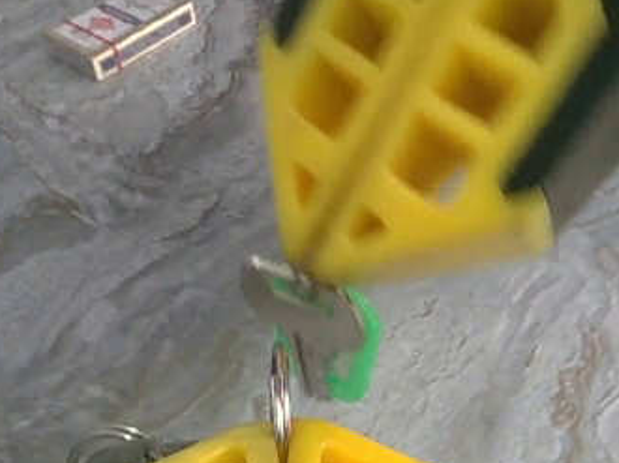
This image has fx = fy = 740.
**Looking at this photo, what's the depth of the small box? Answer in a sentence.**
Relative to the camera, the small box sits at a depth of 480mm.

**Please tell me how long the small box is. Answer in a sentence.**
The longest side of the small box is approximately 87mm.

